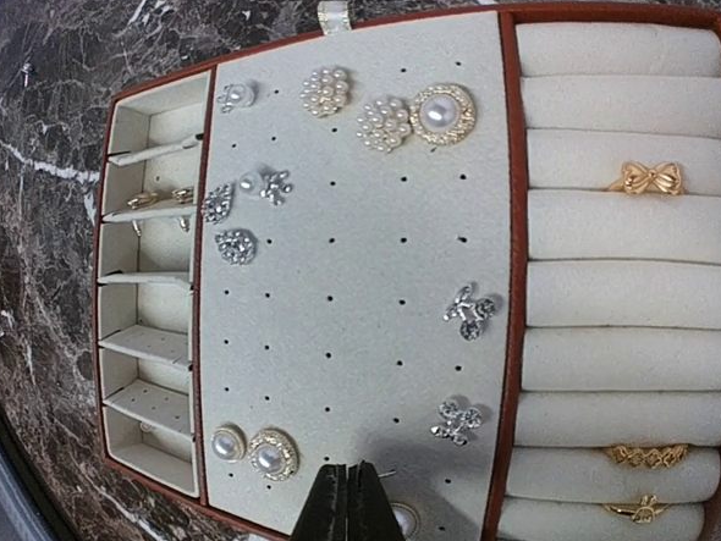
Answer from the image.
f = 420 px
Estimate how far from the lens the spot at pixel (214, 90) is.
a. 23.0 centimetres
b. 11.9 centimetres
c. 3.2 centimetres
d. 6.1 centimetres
b
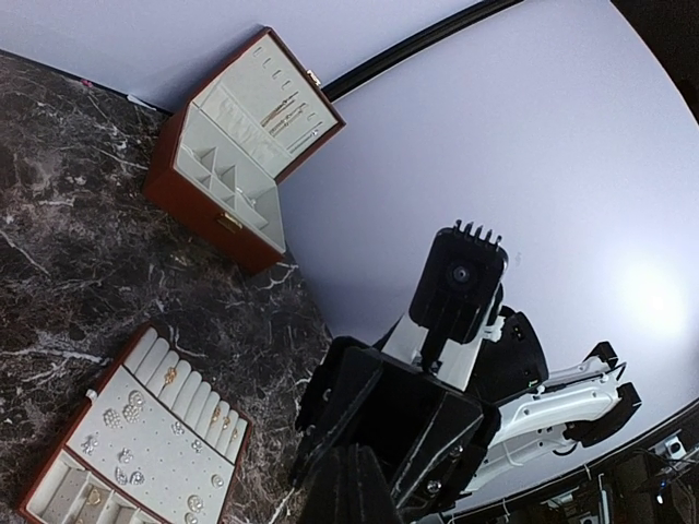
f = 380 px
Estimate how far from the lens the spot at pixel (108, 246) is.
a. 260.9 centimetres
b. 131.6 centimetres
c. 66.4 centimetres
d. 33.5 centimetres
d
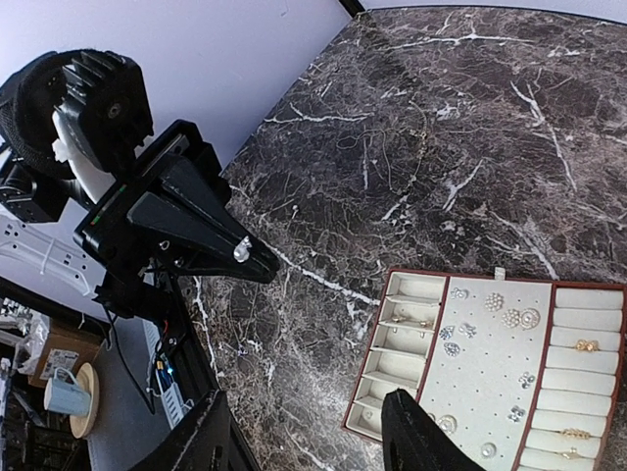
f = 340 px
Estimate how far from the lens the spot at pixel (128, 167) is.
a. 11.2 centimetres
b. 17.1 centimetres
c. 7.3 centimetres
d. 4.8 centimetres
b
